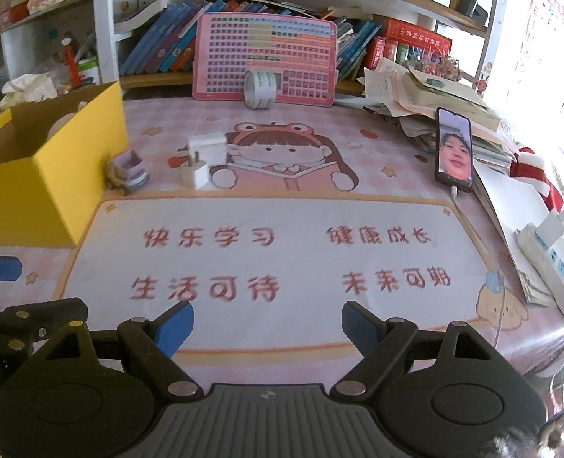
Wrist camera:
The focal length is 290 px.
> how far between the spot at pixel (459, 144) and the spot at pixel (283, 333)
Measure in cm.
The distance is about 44.6 cm.
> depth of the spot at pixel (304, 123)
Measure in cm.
Close to 52.5 cm.
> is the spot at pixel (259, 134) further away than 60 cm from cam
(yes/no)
No.
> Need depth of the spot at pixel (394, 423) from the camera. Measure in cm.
It's about 4.2 cm away.
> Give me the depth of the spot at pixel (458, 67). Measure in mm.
Roughly 593 mm from the viewpoint.
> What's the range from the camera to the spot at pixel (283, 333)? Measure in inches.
That's 8.9 in.
